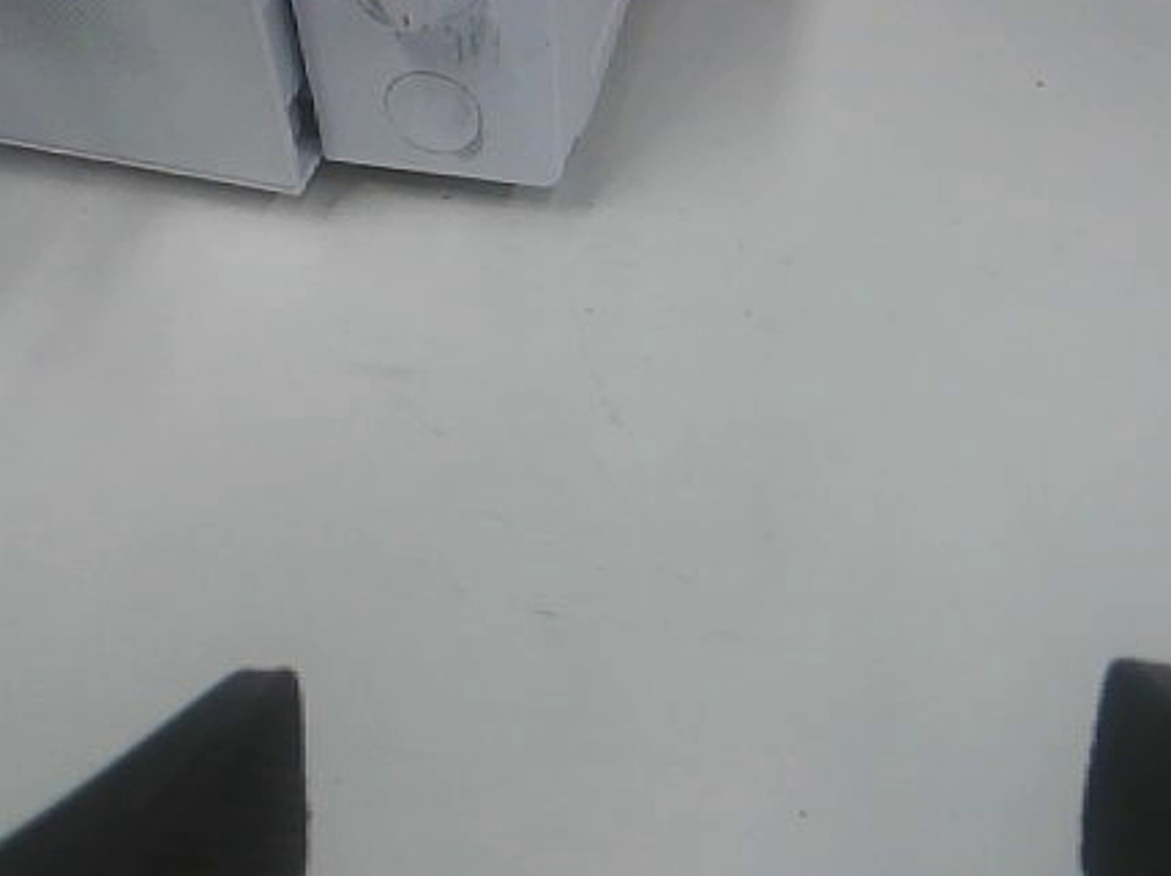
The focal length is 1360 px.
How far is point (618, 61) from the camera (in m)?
0.60
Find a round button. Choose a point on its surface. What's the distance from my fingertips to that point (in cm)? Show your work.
Where the fingertips would meet: pixel (701, 763), depth ≈ 12.0 cm
Round button: pixel (435, 113), depth ≈ 50.1 cm
Forward = object depth - fingertip depth = 50.1 - 12.0 = 38.1 cm
Right of the fingertips ≈ -9.7 cm
Down from the fingertips ≈ -14.0 cm
Total distance = √(forward² + right² + down²) = √(38.1² + (-9.7)² + (-14.0)²) = 41.7 cm
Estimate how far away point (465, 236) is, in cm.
52.5
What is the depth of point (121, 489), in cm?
44.0
